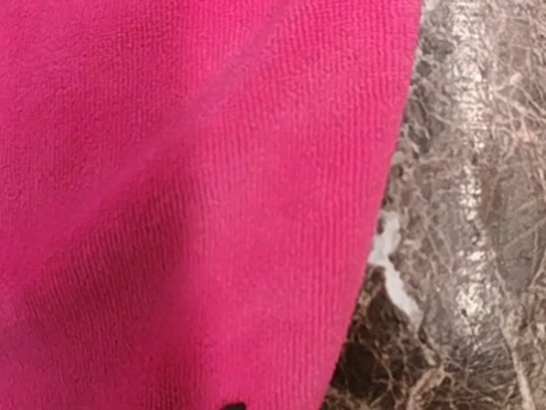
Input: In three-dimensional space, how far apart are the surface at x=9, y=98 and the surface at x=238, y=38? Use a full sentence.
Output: The distance separating the surface at x=9, y=98 and the surface at x=238, y=38 is roughly 5.9 centimetres.
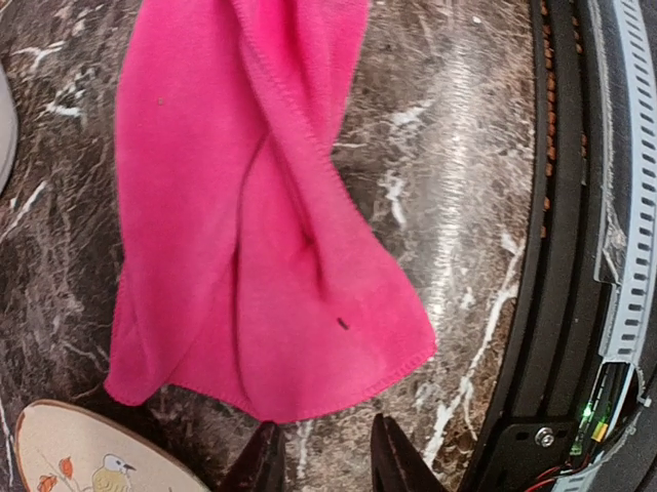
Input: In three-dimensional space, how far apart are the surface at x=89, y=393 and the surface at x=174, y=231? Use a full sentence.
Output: The distance separating the surface at x=89, y=393 and the surface at x=174, y=231 is roughly 14.1 centimetres.
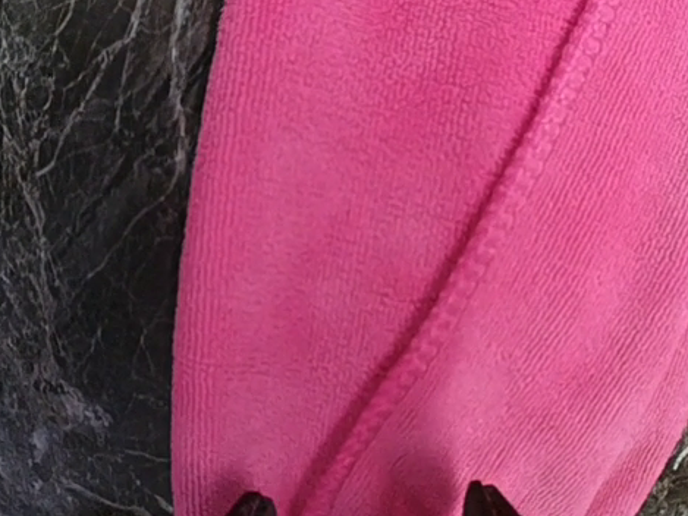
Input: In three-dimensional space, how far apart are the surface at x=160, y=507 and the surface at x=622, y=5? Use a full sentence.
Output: The distance separating the surface at x=160, y=507 and the surface at x=622, y=5 is roughly 17.1 centimetres.
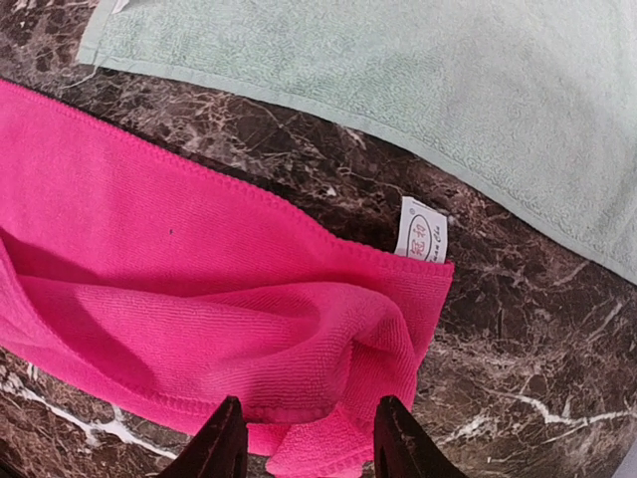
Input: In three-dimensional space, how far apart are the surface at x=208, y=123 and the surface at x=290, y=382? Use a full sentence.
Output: The distance separating the surface at x=208, y=123 and the surface at x=290, y=382 is roughly 11.8 centimetres.
